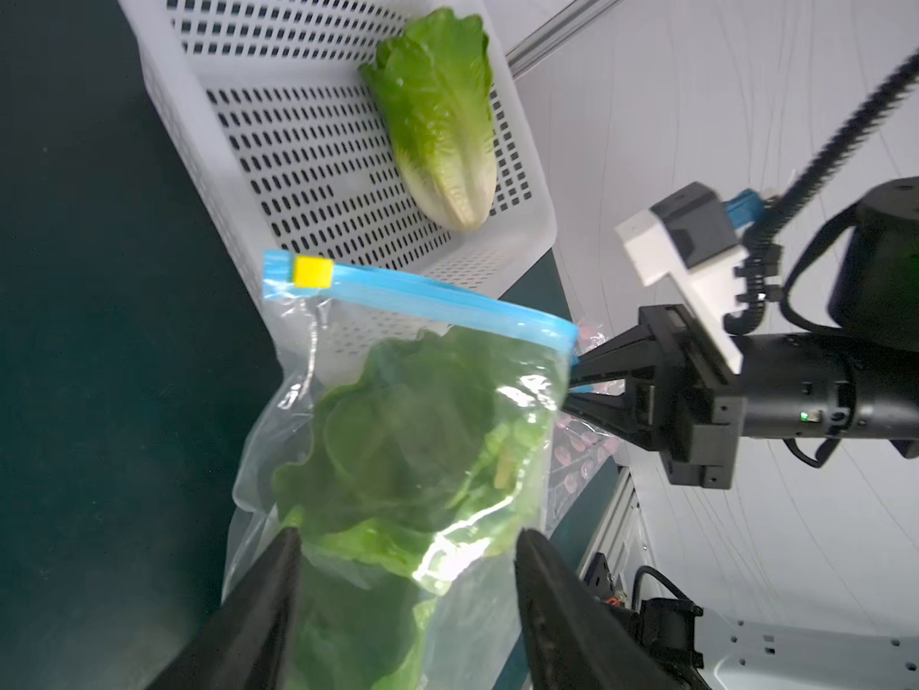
**Give the horizontal offset in the image from the fingertips to the cabbage at (429, 75). I need it in meters.**
Right 0.016 meters.

**Check whether the end effector's approach axis comes within 0.03 meters of the smooth yellow plastic slider at (311, 267). Write 1 for yes and 0 for no.**
0

**The blue zip strip at (365, 283) or the smooth white perforated plastic basket at (257, 89): which one is nearer the fingertips?**
The blue zip strip.

**How much up or down, in gripper terms, separates the jaws' aim from the cabbage at (429, 75)? I need it in meters.**
Up 0.121 meters.

